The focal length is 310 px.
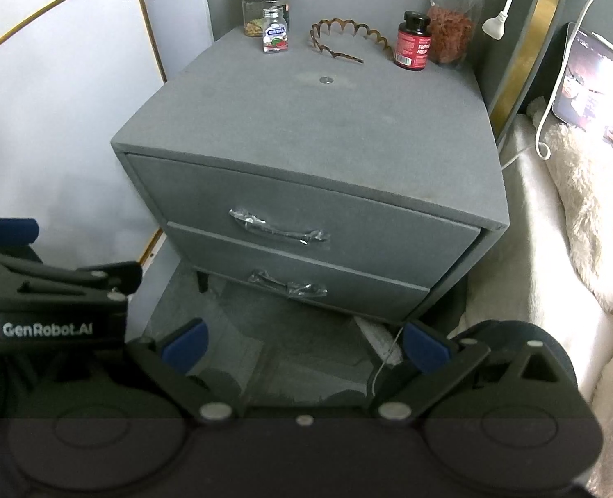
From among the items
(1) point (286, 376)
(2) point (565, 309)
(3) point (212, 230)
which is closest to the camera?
(2) point (565, 309)

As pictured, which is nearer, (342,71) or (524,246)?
(524,246)

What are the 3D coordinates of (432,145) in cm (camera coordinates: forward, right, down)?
(32.2, 14.7, -12.2)

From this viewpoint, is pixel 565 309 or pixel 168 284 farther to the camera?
pixel 168 284

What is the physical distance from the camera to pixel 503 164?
382 millimetres

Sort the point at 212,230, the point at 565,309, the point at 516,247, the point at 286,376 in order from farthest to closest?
the point at 286,376
the point at 212,230
the point at 516,247
the point at 565,309

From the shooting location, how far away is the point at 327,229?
0.37m

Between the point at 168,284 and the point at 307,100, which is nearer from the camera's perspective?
the point at 307,100

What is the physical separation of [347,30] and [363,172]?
0.39m

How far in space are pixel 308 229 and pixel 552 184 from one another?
0.35m

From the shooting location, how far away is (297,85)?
0.38 m

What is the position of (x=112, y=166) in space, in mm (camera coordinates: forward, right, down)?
(496, -380, -164)

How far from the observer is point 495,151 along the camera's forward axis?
32.2cm

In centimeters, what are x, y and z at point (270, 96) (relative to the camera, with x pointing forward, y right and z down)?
(36.5, -4.7, -20.1)

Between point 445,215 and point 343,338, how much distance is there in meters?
0.48

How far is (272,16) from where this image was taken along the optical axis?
1.255 ft

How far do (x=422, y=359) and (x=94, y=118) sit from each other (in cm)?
58.6

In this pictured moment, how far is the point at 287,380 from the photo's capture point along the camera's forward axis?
25.27 inches

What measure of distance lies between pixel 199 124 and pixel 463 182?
12.37 inches

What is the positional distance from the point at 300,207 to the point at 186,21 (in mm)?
565

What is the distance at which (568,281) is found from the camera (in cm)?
25.8

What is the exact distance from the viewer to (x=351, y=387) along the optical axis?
639mm

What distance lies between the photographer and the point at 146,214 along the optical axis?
2.104 ft
